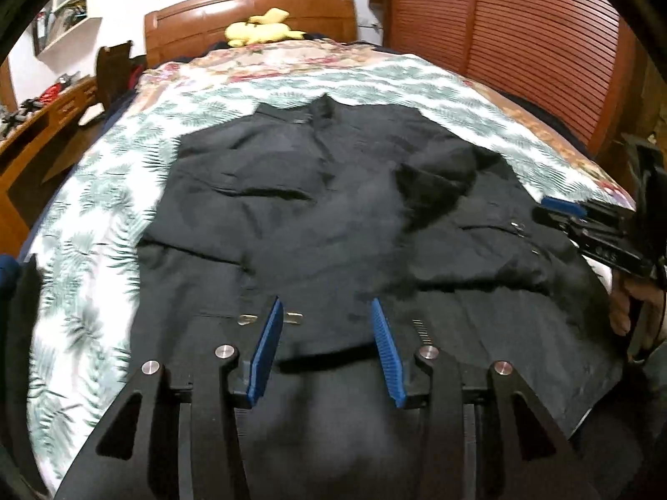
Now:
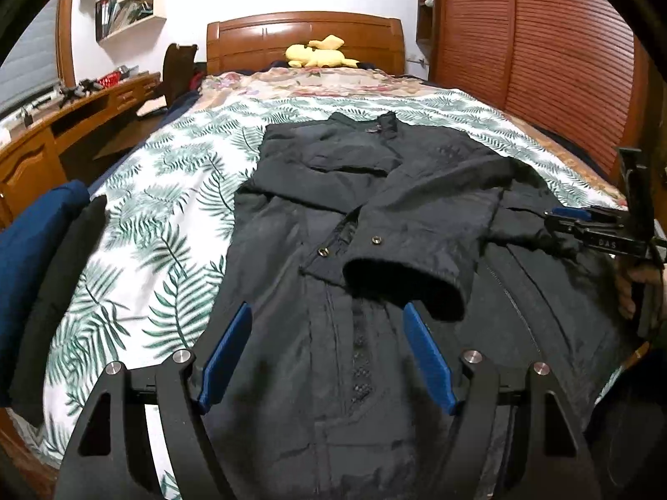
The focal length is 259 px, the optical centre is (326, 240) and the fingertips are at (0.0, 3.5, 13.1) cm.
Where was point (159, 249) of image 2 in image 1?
[75, 330]
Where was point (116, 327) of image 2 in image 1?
[64, 417]
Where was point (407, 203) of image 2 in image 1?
[319, 243]
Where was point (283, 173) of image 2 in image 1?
[183, 209]
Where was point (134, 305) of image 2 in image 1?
[70, 394]
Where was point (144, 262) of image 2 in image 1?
[67, 345]
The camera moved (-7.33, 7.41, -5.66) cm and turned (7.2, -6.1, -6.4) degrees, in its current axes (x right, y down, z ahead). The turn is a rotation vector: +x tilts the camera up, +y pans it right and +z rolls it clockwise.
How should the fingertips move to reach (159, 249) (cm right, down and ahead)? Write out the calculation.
In image 1: (75, 330)
Lens distortion: too large to triangulate
Depth ≈ 22.4 cm
Right of the camera ≈ -17.1 cm
Down from the camera ≈ 0.9 cm
Offset = (right, down, depth) − fingertips = (-17.1, 0.9, 22.4) − (0.0, 3.5, 13.1) = (-17.1, -2.6, 9.3) cm
Is that point where the fingertips would close? no
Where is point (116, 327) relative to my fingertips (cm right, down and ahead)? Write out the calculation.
In image 1: (64, 417)
Lens distortion: too large to triangulate
Depth ≈ 15.2 cm
Right of the camera ≈ -17.4 cm
Down from the camera ≈ 7.2 cm
Offset = (right, down, depth) − fingertips = (-17.4, 7.2, 15.2) − (0.0, 3.5, 13.1) = (-17.4, 3.7, 2.1) cm
Is that point where the fingertips would close? no
